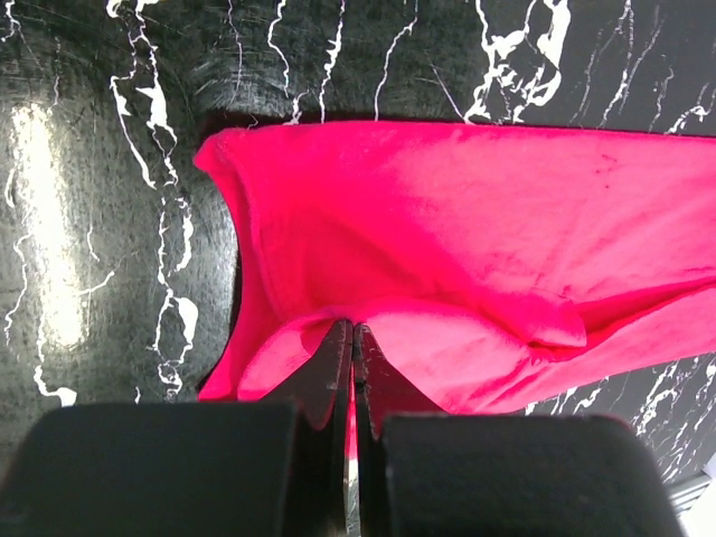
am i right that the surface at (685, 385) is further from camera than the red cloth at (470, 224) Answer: Yes.
